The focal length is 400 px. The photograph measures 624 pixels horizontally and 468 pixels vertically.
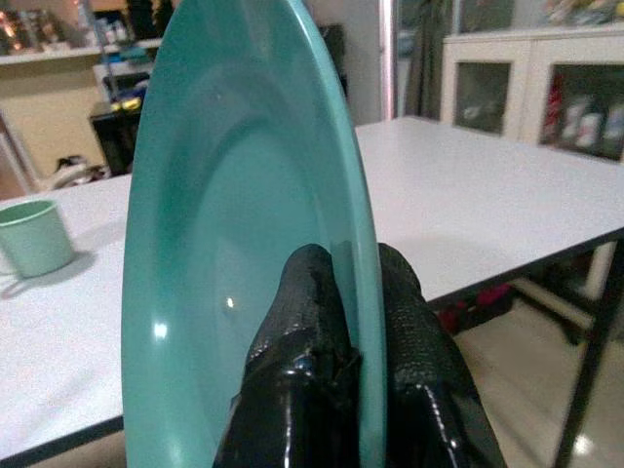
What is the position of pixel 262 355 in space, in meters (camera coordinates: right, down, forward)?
(-0.008, 0.020, 0.062)

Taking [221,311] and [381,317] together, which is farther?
[221,311]

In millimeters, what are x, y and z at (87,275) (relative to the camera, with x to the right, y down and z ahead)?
(-273, 55, 482)

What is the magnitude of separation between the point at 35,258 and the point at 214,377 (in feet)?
1.399

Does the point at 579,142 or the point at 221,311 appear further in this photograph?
the point at 579,142

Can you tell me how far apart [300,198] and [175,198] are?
0.331ft

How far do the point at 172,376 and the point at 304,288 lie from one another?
15.8 centimetres

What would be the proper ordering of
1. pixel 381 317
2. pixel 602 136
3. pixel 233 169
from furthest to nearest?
pixel 602 136, pixel 233 169, pixel 381 317

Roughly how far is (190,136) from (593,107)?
3.844 ft

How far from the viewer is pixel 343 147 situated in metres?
0.064

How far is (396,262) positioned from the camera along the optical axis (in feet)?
0.270

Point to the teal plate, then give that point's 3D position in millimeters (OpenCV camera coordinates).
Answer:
(234, 244), at (-30, 6, 157)

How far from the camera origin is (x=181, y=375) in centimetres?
19.5

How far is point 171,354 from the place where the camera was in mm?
202

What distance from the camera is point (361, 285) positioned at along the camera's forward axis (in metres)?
0.062

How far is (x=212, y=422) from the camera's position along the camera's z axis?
177mm

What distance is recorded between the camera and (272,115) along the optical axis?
4.66 inches

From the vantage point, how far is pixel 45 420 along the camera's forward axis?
0.962ft
